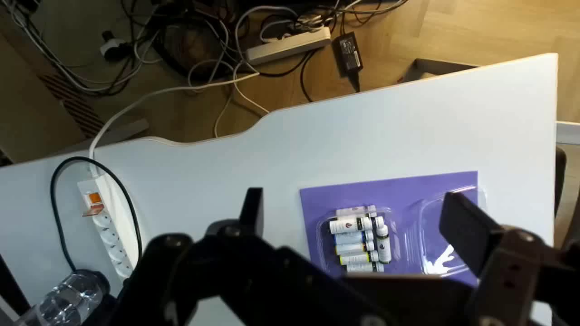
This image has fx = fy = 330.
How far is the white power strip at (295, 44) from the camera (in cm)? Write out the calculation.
True span ≈ 33.1 cm
Opposite edges: (247, 58), (330, 34)
Apparent span = √((330 − 247)² + (58 − 34)²) = 86 px
Depth = focal length × true span / apparent span = 330 × 33.1 / 86 = 127.0 cm
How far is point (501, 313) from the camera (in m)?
0.073
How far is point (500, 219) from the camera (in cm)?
62.5
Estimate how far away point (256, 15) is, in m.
1.309
